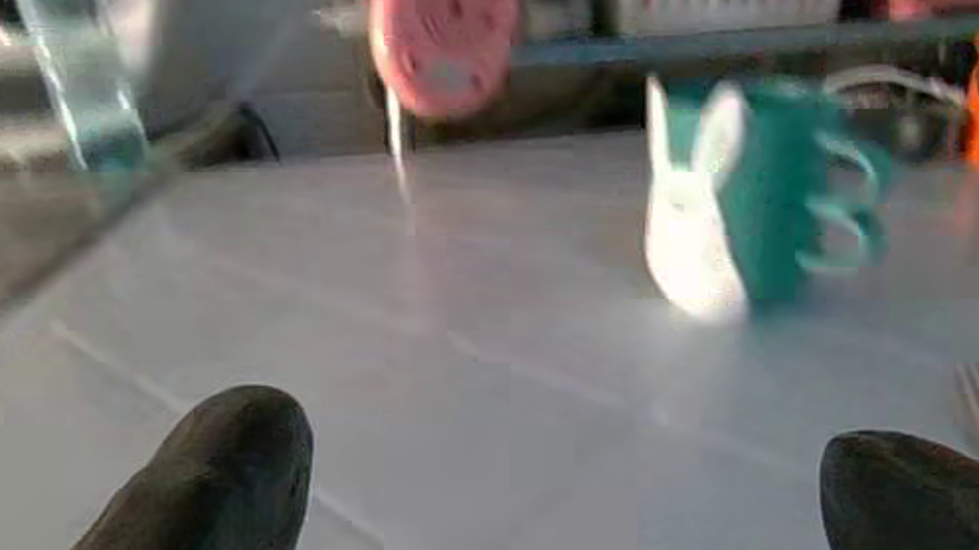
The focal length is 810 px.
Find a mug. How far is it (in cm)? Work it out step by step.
Pixel: (744, 151)
Edges: (652, 198), (879, 201)
Size in the image = sqrt((879 - 652)^2 + (201 - 198)^2) = 227 px
True size: about 9.3 cm
Distance from the camera = focal length * true size / size in the image = 810 * 9.3 / 227 = 33.2 cm
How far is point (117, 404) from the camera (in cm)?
33.5
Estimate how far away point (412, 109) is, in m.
0.71
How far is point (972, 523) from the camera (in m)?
0.07
